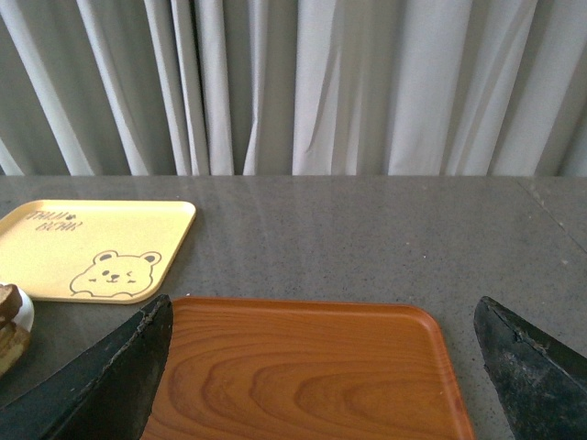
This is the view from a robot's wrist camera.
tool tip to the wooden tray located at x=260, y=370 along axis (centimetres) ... 15.7
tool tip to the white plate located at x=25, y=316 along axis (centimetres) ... 20.0
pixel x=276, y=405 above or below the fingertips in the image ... below
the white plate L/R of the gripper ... left
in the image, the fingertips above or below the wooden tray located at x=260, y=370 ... above
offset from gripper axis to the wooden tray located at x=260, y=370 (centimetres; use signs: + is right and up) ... (-4.1, -22.8)
